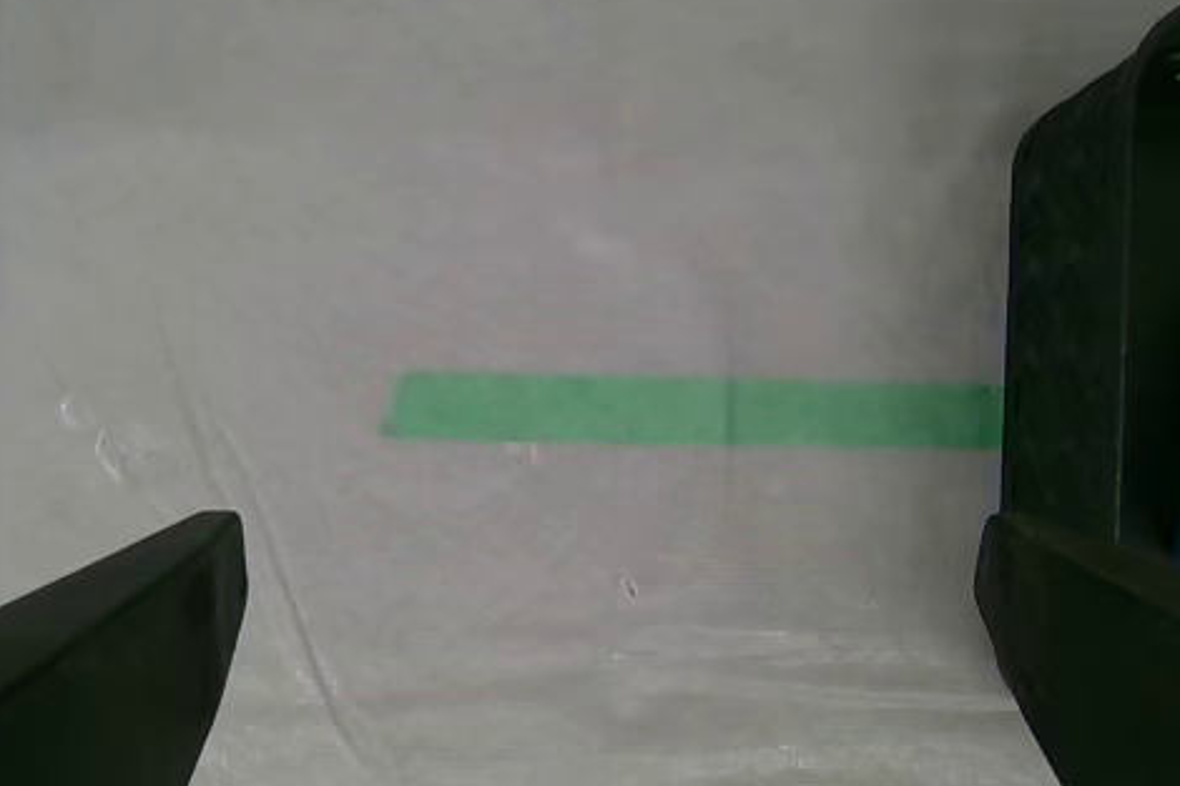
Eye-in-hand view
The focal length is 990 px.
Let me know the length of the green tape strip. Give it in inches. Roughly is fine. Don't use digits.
seven inches
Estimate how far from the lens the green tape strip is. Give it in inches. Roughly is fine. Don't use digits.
eleven inches
